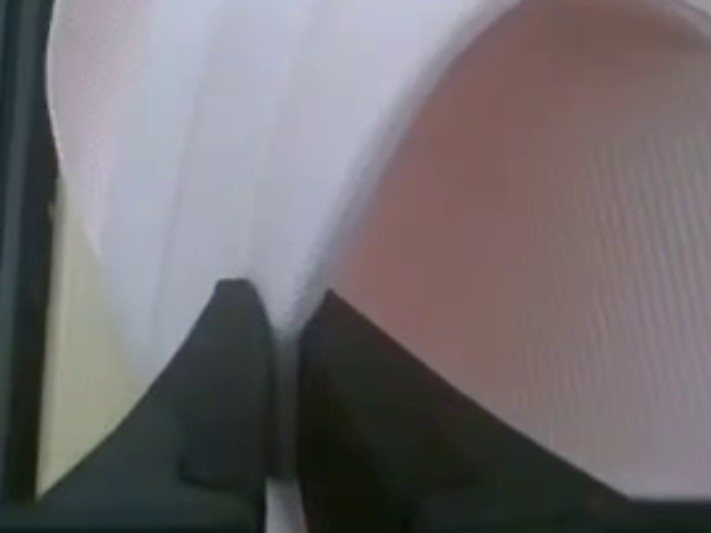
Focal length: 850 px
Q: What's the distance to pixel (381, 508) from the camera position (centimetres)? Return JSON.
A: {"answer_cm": 7.3}
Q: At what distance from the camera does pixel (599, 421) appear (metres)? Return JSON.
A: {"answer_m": 0.150}
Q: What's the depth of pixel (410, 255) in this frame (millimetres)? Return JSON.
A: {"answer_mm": 146}
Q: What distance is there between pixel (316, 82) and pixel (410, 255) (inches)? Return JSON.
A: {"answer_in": 1.8}
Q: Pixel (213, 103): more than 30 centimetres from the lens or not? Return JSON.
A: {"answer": false}
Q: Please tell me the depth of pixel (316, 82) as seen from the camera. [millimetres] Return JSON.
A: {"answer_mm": 108}
